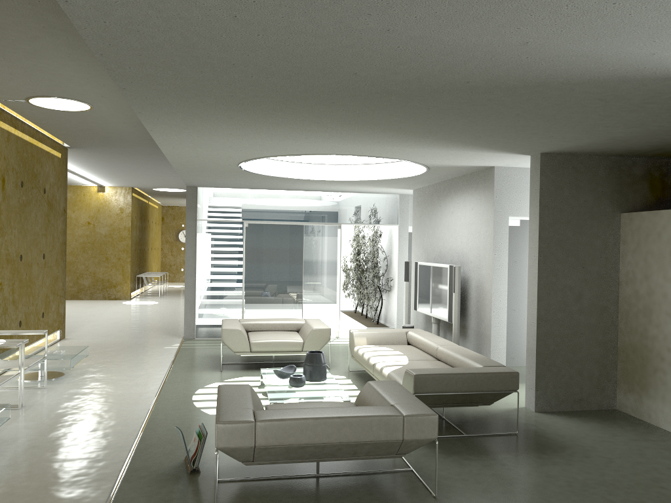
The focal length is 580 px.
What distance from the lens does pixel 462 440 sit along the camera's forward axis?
5120mm

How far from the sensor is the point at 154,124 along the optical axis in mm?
4963

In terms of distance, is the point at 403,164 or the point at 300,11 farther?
the point at 403,164

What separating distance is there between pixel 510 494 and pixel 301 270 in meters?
6.96

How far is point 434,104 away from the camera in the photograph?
13.4 ft

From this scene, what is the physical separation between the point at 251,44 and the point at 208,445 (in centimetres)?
336

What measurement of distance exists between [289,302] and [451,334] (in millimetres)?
3381

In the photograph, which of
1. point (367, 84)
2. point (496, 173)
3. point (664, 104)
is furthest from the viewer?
point (496, 173)

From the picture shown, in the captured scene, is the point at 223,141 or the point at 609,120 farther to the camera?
the point at 223,141

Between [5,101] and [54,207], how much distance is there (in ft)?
9.43

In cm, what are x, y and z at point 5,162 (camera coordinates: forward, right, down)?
(729, -414, -111)

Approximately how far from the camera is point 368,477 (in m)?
4.27

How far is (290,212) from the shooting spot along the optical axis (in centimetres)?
1059

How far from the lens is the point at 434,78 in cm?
346

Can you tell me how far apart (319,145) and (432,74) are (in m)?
2.57

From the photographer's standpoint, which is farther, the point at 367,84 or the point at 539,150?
the point at 539,150

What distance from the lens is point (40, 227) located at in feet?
28.6

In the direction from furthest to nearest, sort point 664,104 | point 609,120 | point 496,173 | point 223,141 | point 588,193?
point 496,173 → point 588,193 → point 223,141 → point 609,120 → point 664,104

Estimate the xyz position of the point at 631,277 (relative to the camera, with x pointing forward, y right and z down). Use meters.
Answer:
(6.03, 3.07, 0.27)

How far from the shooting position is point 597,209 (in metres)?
6.16

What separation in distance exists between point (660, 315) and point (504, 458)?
2.26 m

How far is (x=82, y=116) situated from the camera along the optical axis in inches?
295

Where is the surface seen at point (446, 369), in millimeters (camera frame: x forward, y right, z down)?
(5323, 1017, 1084)
